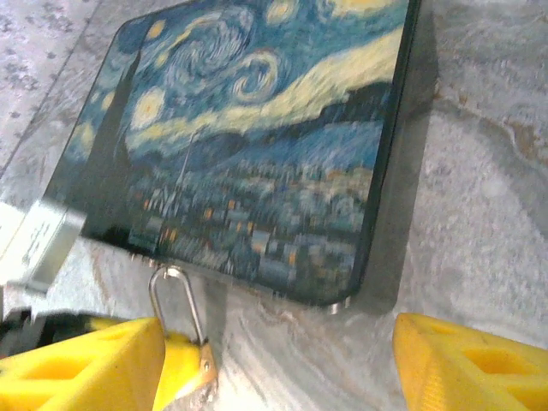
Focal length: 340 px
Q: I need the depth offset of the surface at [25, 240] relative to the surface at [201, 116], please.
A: About -3.2 cm
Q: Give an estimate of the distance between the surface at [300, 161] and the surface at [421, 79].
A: About 13.6 cm
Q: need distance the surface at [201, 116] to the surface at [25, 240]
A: About 10.5 cm
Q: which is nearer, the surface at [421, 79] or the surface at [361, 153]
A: The surface at [361, 153]
